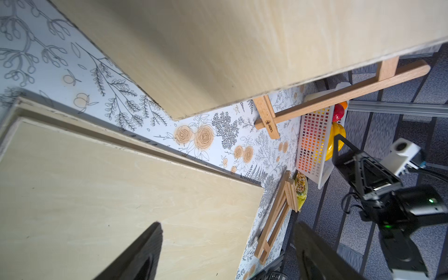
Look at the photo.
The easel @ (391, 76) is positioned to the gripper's right.
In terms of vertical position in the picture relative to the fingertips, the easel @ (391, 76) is further up.
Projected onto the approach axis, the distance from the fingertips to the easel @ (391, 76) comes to 6.9 inches.
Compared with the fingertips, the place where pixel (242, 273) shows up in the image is lower.
